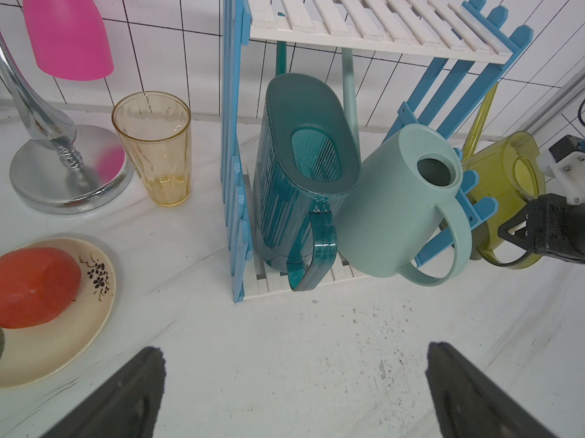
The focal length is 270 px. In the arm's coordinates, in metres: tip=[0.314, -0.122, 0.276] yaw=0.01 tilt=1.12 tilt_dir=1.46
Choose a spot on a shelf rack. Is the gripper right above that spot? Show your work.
Shelf rack: at (425, 26)
Where the gripper would land: (227, 396)
Error right in the picture ≈ 0.135 m
Error up in the picture ≈ 0.265 m
Picture right, in the arm's axes = (cos(yaw), sin(yaw)) = (cos(0.01), sin(0.01)) = (1.000, 0.010)
Picture up, in the arm's axes = (-sin(yaw), cos(yaw)) = (-0.010, 1.000)
Move = error right · picture right + error up · picture up = 0.135 · (1.000, 0.010) + 0.265 · (-0.010, 1.000) = (0.132, 0.266) m
Goal = tip + move = (0.314, -0.122) + (0.132, 0.266) = (0.446, 0.144) m
Length of the move = √(0.132² + 0.266²) = 0.297 m
Lined up (within 0.02 m)? 0.297 ≥ 0.02, so no
